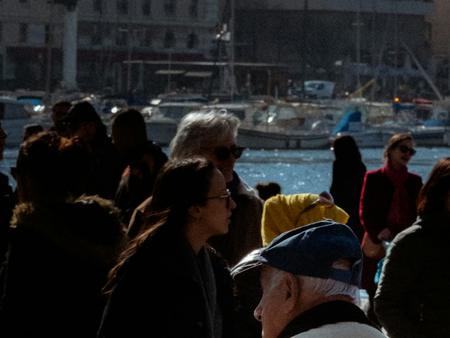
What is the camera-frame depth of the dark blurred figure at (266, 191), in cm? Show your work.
Opposite edges: (258, 195), (280, 185)
Physical size across the line of sight ≈ 20.5 cm
Size in the image = sqrt((280 - 258)^2 + (195 - 185)^2) = 24 px
Focal length ≈ 2760 px
Depth = focal length * physical size / size in the image = 2760 * 20.5 / 24 = 2357.5 cm
